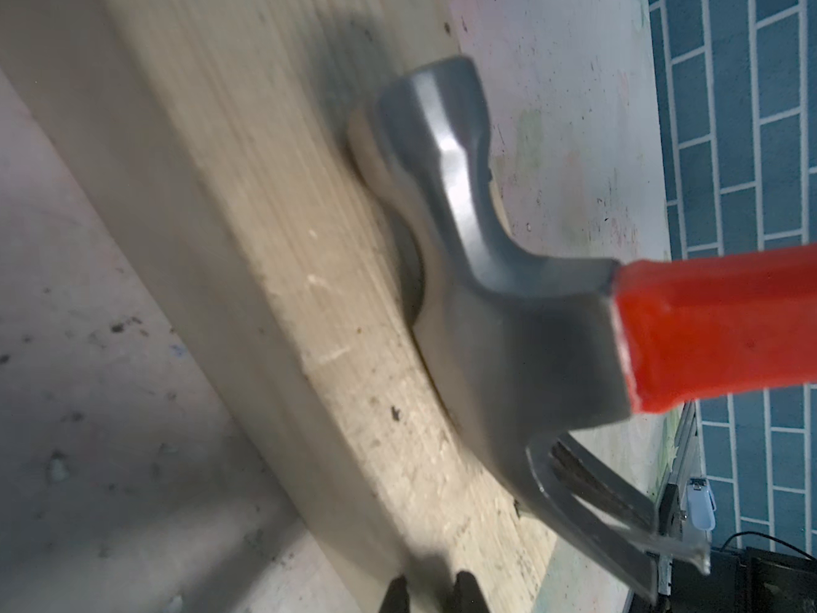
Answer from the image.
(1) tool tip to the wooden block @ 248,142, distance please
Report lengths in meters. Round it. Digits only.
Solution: 0.09
